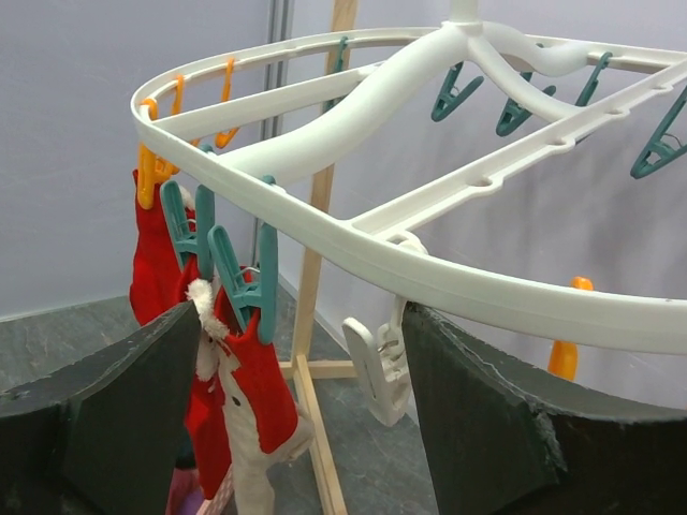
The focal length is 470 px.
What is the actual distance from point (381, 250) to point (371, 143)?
571mm

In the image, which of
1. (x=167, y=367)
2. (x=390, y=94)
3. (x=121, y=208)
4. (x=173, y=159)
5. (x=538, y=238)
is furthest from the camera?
(x=121, y=208)

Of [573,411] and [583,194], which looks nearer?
[573,411]

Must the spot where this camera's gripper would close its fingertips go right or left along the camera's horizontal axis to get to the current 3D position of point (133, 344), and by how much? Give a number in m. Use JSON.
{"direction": "left", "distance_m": 0.032}

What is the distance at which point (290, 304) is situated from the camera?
0.841 metres

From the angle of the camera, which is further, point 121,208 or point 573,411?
point 121,208

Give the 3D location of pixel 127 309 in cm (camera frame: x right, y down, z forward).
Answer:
(-36.3, 8.7, 74.9)

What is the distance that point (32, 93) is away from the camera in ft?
2.085

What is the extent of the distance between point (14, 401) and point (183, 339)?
0.184 ft

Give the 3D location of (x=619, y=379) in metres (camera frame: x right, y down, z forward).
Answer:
(0.260, 0.115, 0.458)

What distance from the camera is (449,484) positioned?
4.10 inches

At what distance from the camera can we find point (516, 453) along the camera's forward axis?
7.2 centimetres

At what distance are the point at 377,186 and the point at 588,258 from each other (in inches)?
12.26

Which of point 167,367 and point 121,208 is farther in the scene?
point 121,208

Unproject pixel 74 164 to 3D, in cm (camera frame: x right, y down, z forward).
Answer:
(-43.2, -15.0, 70.9)

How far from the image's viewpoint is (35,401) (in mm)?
67

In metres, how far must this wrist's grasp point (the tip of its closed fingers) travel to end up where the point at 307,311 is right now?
0.483

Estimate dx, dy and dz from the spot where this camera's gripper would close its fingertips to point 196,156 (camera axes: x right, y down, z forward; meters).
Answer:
(-0.050, -0.062, 0.051)

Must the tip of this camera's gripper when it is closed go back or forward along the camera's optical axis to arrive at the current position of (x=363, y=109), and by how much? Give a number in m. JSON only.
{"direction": "forward", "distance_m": 0.084}

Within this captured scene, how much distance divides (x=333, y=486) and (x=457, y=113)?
0.443 metres

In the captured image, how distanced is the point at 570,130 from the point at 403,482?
1.496 ft

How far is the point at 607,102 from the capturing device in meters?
0.257

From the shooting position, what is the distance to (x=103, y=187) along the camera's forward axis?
2.464 ft

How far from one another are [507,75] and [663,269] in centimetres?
26.7

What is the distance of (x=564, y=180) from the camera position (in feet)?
1.561

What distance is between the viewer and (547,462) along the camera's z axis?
63 mm

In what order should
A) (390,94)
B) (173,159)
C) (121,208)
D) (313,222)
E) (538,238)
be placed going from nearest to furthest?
(313,222) < (173,159) < (390,94) < (538,238) < (121,208)
